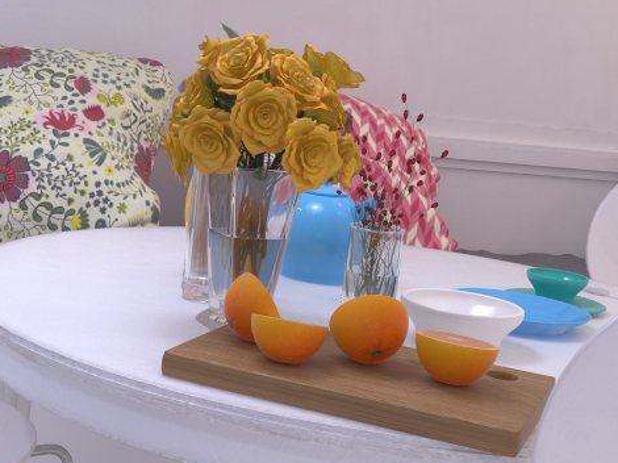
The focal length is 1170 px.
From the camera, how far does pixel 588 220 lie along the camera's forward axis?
3.37 m

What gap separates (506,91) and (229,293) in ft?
7.04

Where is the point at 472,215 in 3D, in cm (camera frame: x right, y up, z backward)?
(44, 5, -324)

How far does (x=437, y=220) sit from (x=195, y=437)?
1621mm

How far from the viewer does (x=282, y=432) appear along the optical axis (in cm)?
106

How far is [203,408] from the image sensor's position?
108 centimetres

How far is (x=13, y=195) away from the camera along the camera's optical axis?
231 cm

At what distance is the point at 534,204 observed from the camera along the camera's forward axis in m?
3.30

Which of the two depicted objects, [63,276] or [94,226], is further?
[94,226]

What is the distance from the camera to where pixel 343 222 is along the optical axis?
5.51ft

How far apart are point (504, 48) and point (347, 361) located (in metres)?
2.15

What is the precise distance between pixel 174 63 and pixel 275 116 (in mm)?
1688

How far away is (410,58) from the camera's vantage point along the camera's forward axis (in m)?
3.10

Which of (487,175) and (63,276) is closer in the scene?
(63,276)

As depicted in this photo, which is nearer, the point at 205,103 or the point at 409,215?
the point at 205,103

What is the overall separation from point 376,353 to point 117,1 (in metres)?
1.85

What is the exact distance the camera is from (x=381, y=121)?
9.19 ft

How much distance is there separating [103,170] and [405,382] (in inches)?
54.7

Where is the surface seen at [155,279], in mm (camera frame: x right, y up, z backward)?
(-210, -66, -1586)

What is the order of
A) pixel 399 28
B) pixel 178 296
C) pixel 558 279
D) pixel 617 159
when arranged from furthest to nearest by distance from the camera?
pixel 617 159
pixel 399 28
pixel 558 279
pixel 178 296

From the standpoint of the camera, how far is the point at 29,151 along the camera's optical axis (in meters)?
2.34

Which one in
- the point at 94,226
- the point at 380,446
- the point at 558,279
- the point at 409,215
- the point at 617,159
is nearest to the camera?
the point at 380,446

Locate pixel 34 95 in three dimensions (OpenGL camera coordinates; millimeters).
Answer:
(-581, 289, -2433)
